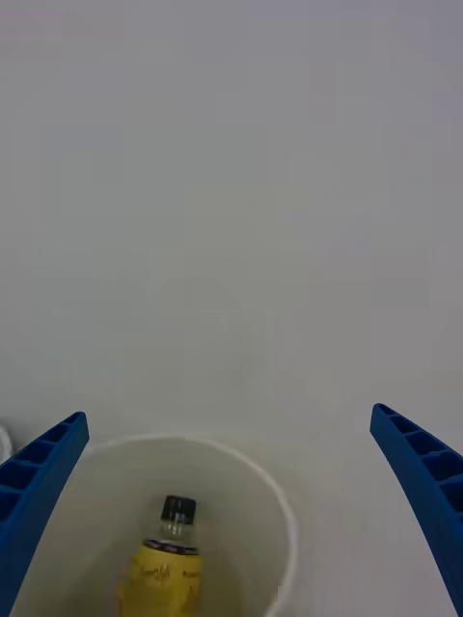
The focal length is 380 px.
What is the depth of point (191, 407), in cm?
35.8
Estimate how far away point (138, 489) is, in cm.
37.0
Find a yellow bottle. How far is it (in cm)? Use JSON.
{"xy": [169, 575], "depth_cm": 30.4}
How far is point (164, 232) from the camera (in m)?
0.352
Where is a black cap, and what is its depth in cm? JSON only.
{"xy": [173, 508], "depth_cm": 36.0}
